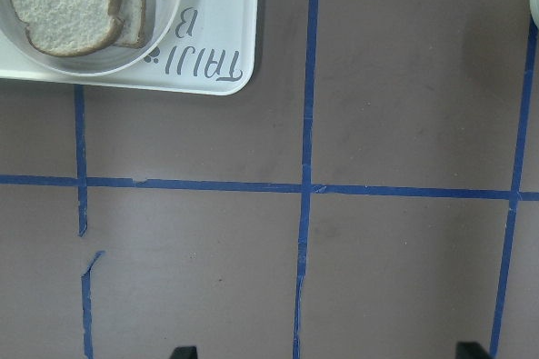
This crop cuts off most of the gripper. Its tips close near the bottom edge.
* **the tray at (x=211, y=33) distance (gripper tips):** 14.7 inches
